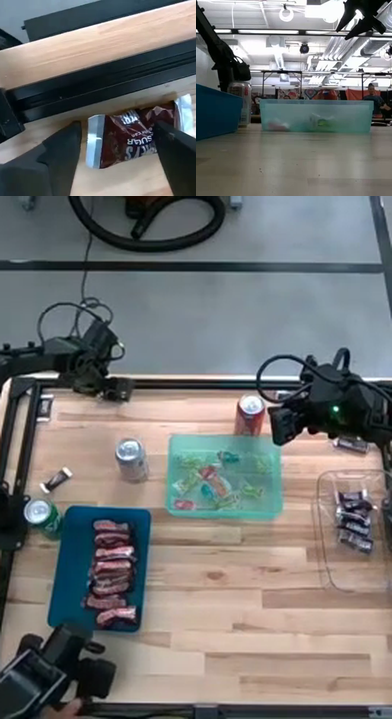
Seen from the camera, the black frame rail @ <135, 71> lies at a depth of 9.0 cm.
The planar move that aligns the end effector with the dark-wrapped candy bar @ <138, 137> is 1.0 cm right and 0.2 cm down.
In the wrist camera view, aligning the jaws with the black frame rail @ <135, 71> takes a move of 0.6 cm right and 3.8 cm up.
